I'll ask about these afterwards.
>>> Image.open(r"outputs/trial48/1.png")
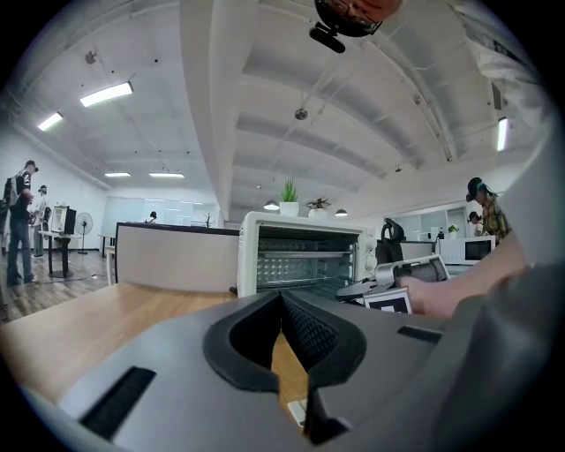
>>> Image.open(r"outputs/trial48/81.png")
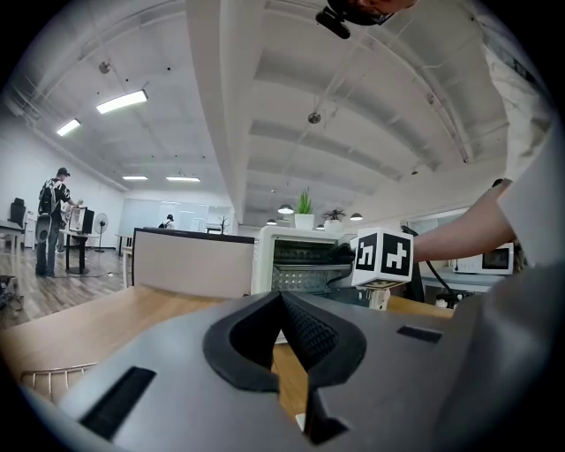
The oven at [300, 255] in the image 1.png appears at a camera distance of 0.3 meters.
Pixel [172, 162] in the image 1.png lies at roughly 3.5 meters from the camera.
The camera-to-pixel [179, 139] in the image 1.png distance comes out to 2.7 meters.
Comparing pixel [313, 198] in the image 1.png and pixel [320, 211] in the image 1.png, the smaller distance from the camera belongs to pixel [320, 211] in the image 1.png.
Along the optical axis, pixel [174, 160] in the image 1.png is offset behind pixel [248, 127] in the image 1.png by 0.8 meters.
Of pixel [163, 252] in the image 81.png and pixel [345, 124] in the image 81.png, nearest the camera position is pixel [163, 252] in the image 81.png.
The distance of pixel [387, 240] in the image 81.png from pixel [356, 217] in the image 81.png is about 5.5 meters.
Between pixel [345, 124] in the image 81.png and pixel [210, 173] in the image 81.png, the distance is 4.5 meters.
